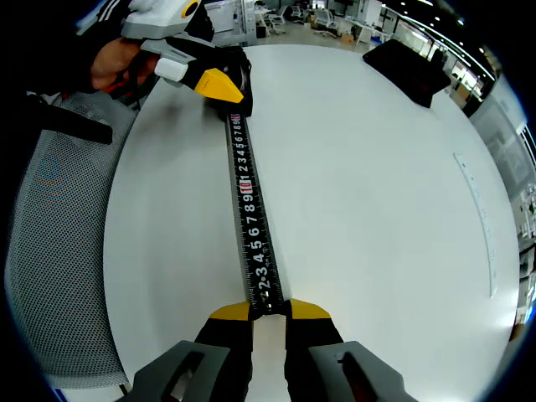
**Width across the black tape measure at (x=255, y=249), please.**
around 2.2cm

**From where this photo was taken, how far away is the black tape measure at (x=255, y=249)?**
around 11.9cm

